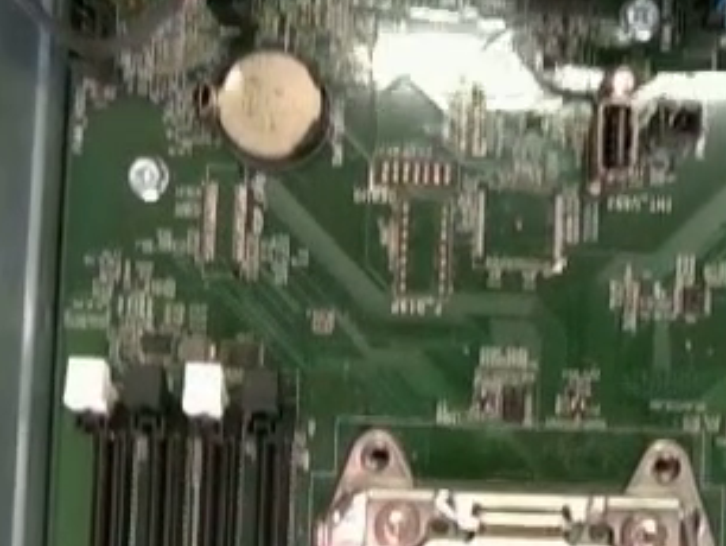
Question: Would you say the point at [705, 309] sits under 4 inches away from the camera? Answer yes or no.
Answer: no

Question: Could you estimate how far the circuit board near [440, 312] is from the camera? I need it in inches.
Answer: 7.2 inches

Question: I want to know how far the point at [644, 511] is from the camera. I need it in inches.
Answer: 6.7 inches

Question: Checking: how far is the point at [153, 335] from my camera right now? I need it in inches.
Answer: 7.4 inches

